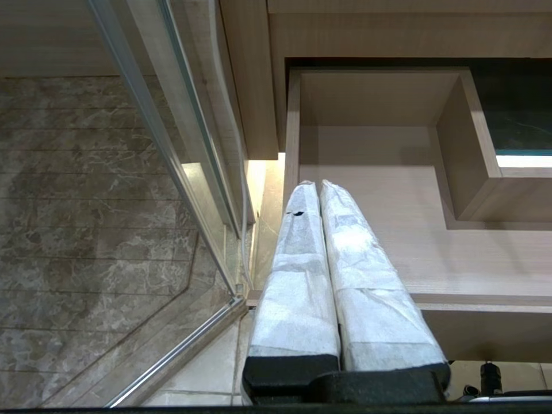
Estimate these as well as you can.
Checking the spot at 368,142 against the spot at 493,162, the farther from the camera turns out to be the spot at 368,142.
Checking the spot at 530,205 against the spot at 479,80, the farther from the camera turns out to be the spot at 479,80.
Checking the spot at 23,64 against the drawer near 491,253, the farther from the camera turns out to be the spot at 23,64.
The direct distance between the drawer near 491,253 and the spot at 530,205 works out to 3.4 inches.
